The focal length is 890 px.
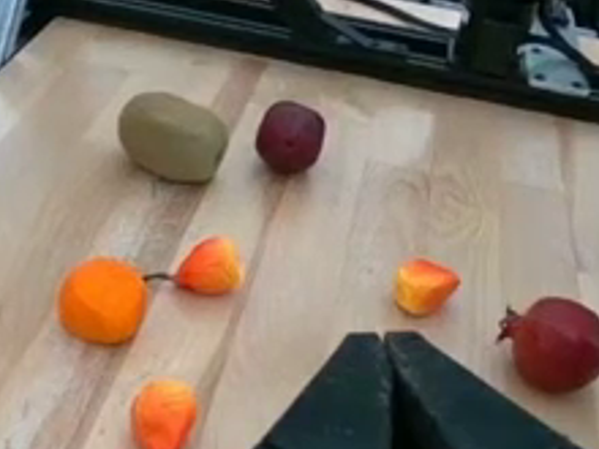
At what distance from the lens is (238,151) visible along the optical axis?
23.72 inches

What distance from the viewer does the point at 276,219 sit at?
543mm

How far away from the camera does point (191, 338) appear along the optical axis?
1.474 ft

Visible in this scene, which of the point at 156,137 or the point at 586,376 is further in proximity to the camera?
the point at 156,137

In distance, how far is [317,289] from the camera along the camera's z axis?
495 mm

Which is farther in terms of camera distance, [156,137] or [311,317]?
[156,137]

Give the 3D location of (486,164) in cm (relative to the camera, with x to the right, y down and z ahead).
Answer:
(13.4, -4.3, 63.4)

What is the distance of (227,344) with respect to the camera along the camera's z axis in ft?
1.48

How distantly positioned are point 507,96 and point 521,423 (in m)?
0.66

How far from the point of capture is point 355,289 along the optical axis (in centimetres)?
50.0

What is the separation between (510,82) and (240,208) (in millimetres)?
281

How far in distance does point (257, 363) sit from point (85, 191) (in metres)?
0.17

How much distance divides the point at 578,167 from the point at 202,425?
0.37 metres

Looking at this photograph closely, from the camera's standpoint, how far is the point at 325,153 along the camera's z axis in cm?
61.5

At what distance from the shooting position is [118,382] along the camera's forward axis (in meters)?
0.42

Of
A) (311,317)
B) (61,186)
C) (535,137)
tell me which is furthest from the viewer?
(535,137)

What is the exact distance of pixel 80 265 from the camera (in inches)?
19.06

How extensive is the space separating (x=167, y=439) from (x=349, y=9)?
1.755ft

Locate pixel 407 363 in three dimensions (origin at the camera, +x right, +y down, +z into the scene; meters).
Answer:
(0.011, 0.015, 0.094)

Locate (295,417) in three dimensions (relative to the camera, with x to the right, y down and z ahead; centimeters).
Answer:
(0.0, 1.8, 8.0)

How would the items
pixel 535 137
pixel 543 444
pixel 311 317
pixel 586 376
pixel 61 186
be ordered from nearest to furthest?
pixel 543 444 < pixel 586 376 < pixel 311 317 < pixel 61 186 < pixel 535 137

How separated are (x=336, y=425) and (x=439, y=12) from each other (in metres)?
0.79
